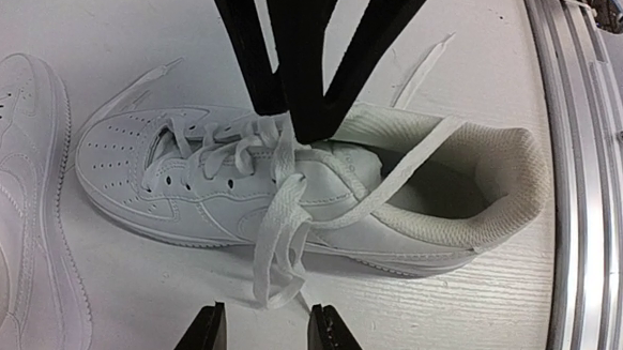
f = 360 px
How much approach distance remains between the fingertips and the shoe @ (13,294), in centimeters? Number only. 3.9
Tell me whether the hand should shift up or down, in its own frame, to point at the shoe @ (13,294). down
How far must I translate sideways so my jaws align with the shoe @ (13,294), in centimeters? 14.6 left
